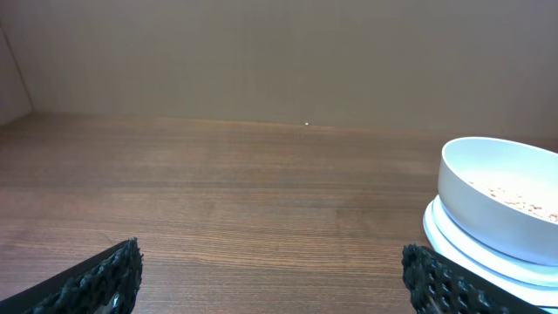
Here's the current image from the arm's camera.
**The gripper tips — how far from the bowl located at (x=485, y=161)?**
roughly 37.9 centimetres

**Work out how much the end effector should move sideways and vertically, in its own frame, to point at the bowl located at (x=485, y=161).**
right: 26.6 centimetres; down: 9.2 centimetres

